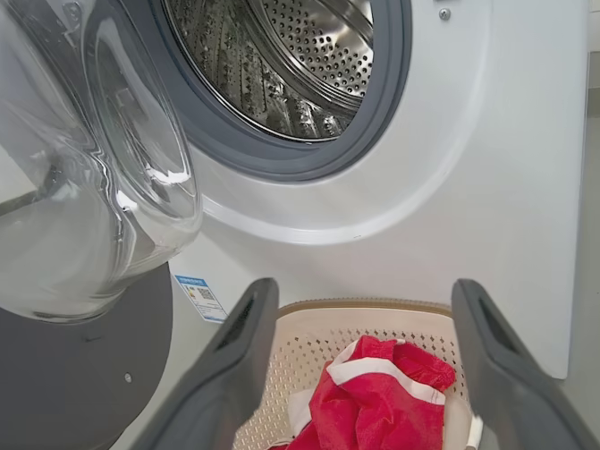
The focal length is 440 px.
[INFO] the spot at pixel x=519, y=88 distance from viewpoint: 0.309 m
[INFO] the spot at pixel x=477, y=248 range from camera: 0.416 m
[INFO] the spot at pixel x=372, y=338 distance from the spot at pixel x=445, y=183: 0.207 m
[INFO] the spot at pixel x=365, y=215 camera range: 0.475 m
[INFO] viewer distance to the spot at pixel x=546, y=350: 0.459 m
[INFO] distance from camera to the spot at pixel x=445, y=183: 0.387 m
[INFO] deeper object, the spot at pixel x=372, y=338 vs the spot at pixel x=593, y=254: the spot at pixel x=593, y=254
